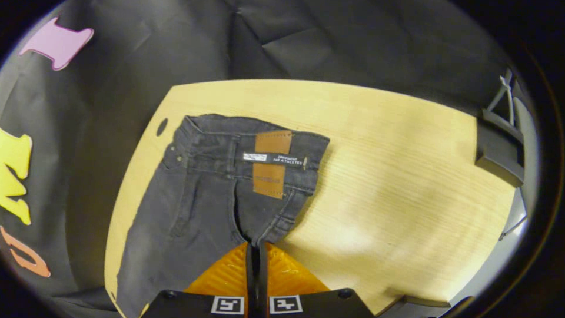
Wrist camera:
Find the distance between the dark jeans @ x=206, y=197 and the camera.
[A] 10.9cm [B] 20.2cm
B
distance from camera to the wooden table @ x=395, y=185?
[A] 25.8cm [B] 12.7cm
B
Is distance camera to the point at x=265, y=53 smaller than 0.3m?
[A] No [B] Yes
A
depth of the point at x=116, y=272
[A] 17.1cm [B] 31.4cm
B
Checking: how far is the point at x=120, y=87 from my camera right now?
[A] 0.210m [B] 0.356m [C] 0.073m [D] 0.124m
B
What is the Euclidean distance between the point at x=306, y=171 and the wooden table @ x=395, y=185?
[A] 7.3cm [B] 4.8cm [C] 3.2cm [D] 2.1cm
A
